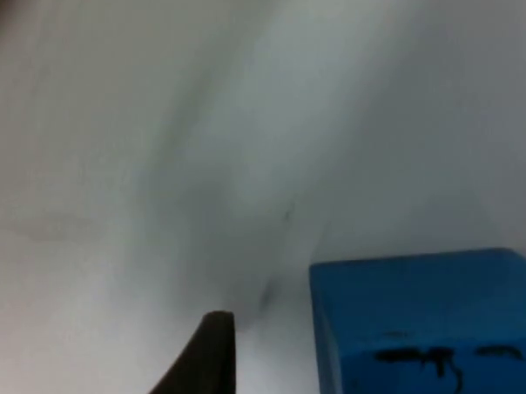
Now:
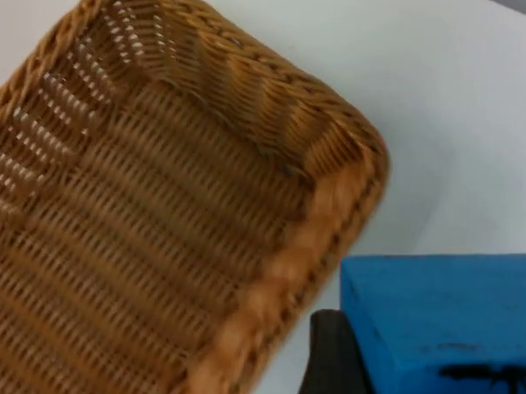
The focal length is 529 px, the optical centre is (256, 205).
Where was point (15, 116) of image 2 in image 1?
out of view
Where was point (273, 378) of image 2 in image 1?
out of view
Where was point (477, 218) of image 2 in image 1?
out of view
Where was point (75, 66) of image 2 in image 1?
out of view
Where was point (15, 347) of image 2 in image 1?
out of view
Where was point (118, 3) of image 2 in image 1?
out of view
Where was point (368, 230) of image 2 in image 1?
out of view
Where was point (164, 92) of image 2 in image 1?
out of view
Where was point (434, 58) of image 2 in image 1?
out of view
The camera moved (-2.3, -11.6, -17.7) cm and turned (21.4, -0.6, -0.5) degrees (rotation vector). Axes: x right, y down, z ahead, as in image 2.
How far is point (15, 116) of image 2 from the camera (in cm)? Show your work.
In image 1: out of view, so can't triangulate
Estimated depth ~ 29.0 cm
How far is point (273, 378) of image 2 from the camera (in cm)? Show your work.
In image 1: out of view, so can't triangulate
Estimated depth ~ 31.1 cm
